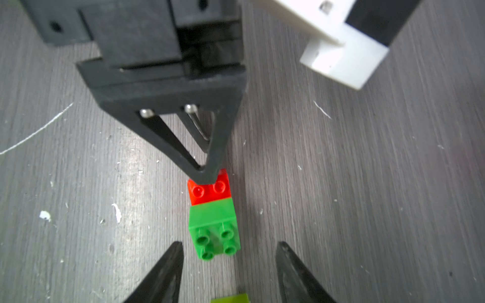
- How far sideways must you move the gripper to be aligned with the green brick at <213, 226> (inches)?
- left: 0.6 inches
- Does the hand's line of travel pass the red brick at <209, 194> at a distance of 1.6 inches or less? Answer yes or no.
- yes
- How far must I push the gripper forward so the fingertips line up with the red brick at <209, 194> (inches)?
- 1.5 inches
